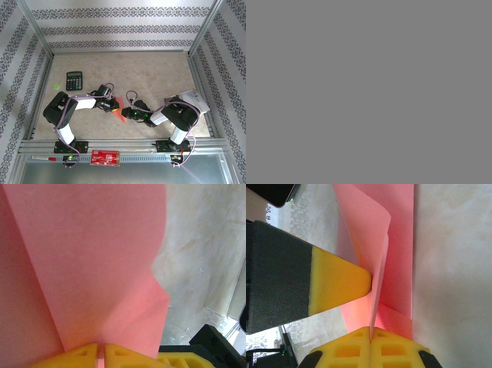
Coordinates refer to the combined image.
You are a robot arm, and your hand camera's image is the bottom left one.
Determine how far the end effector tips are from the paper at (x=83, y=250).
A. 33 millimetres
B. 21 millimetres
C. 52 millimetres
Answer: C.
